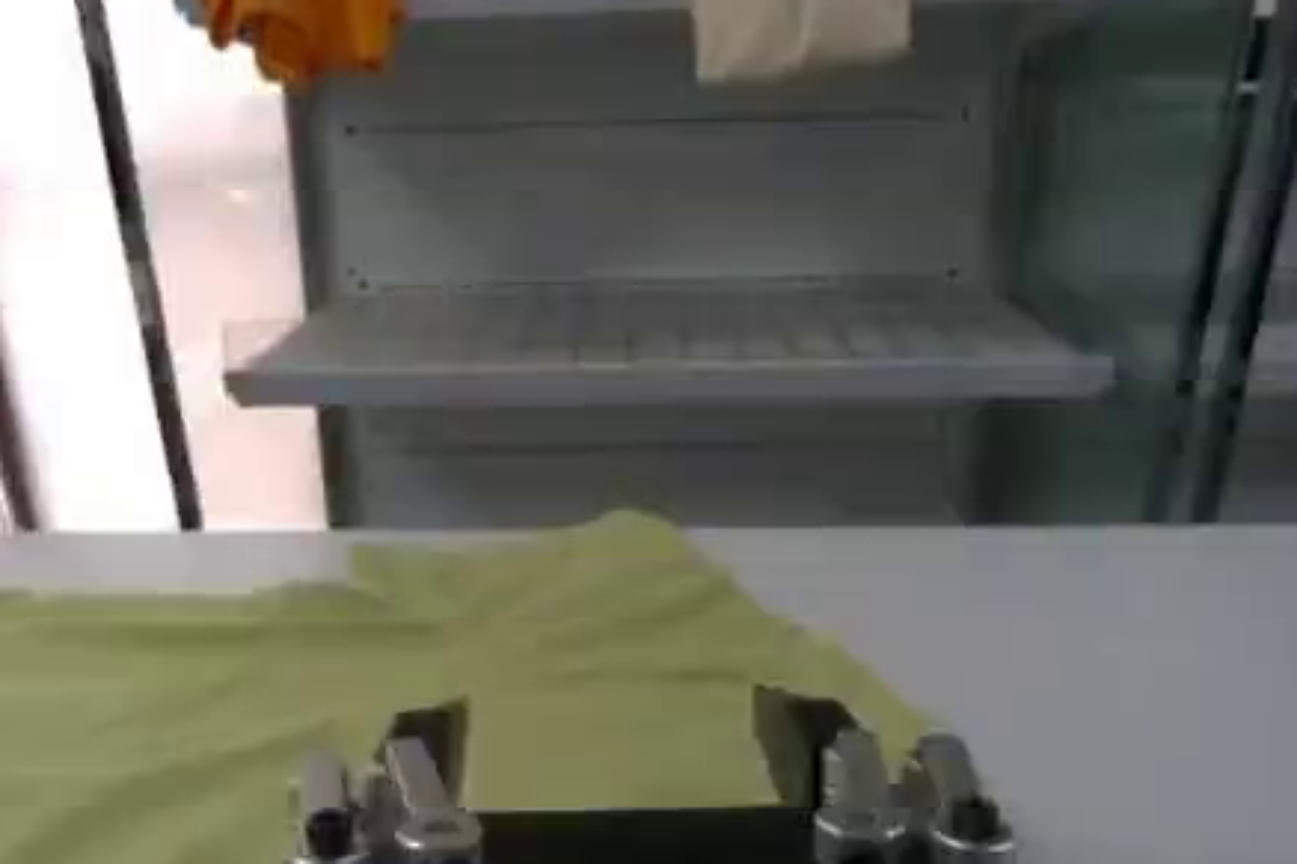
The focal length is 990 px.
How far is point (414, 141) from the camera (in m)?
1.285
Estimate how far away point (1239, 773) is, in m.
0.303
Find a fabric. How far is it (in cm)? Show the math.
Location: (793, 10)
Opposite edges: (695, 17), (909, 17)
Apparent span = 909 - 695 = 214 px
Physical span ≈ 18.9 cm
Depth = focal length · physical span / apparent span = 990 · 18.9 / 214 = 87.4 cm
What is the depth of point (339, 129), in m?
1.282
